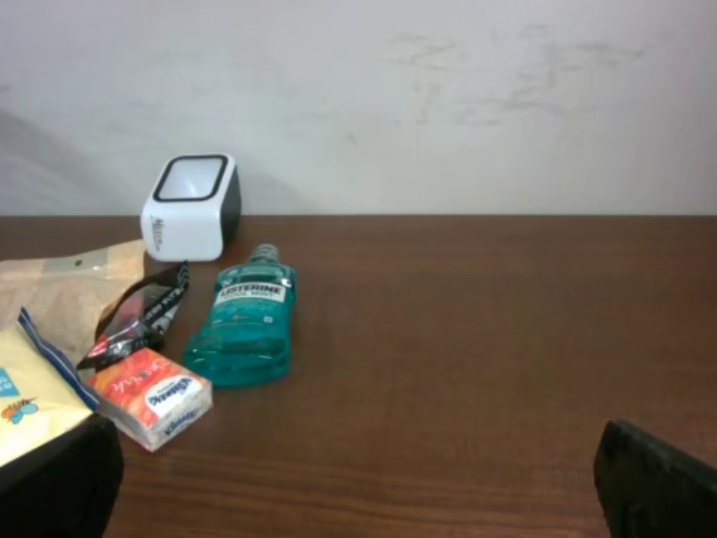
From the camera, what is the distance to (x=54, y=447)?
7.8cm

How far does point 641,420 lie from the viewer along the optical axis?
0.313 metres

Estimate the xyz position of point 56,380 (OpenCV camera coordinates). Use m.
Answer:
(-0.191, 0.070, 0.302)

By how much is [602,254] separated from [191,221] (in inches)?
17.24

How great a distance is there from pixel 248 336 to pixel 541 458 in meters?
0.212

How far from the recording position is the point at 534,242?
547 mm

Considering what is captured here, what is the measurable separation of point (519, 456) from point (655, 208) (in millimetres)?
449

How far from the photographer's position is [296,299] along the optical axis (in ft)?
1.529

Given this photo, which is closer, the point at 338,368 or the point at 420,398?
the point at 420,398

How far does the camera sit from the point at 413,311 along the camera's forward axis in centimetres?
43.7

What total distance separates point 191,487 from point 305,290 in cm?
22.6

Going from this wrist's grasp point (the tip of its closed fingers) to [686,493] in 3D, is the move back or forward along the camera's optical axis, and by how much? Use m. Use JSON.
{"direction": "back", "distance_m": 0.025}

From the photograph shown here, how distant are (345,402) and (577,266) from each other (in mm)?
294

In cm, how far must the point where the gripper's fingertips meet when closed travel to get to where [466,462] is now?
22.4

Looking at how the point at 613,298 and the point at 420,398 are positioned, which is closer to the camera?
the point at 420,398

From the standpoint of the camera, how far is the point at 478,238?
1.841ft

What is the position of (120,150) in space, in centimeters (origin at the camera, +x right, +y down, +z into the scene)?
(-31.7, -15.8, 63.7)

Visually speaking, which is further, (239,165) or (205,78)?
(239,165)

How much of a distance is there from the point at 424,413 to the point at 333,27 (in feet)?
1.407

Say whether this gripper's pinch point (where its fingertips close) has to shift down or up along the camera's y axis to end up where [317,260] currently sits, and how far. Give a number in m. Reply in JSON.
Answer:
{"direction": "up", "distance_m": 0.044}

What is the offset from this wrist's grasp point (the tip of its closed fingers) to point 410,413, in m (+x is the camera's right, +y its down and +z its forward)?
(0.036, 0.063, 0.234)

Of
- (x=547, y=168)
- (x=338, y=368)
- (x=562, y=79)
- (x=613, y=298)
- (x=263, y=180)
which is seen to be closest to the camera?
(x=338, y=368)

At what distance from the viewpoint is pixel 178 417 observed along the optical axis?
1.033 feet

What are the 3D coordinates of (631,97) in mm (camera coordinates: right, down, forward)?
(305, -192, 542)

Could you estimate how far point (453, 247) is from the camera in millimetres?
545

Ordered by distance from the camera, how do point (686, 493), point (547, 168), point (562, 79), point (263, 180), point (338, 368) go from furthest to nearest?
point (263, 180) > point (547, 168) > point (562, 79) > point (338, 368) > point (686, 493)

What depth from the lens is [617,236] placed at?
549 millimetres
